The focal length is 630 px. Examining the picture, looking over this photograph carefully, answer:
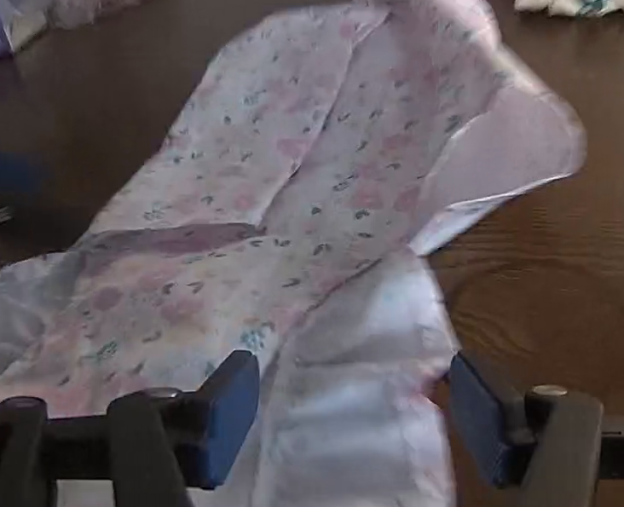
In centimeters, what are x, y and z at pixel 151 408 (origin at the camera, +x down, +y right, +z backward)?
(2.3, -2.4, -9.2)

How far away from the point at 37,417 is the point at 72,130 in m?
0.443

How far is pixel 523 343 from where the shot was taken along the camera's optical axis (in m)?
0.222

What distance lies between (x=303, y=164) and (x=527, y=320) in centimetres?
16.0

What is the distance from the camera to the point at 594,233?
25.7 centimetres

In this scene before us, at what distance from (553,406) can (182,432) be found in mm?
58

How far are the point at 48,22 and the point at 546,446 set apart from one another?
0.898 meters

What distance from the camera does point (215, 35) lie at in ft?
1.928

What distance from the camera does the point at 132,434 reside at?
0.084m

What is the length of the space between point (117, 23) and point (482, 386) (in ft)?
2.437

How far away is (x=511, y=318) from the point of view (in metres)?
0.233

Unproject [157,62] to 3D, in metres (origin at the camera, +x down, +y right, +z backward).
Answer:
(-0.176, -0.147, -0.563)

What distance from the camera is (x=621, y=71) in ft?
1.193

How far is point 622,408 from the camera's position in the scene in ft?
0.621

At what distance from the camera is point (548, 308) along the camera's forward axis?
23.2 centimetres

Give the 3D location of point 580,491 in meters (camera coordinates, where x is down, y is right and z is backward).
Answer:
(0.028, 0.031, -0.066)

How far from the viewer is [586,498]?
65 mm
